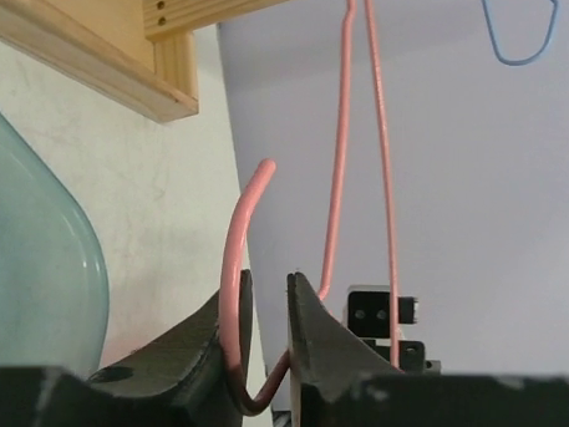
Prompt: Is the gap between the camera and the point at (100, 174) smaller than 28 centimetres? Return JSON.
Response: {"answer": false}

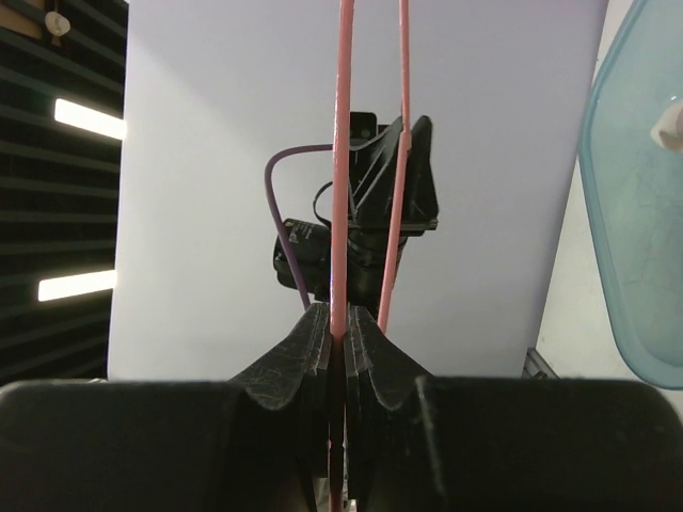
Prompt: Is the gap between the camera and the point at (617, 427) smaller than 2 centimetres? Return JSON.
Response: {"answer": false}

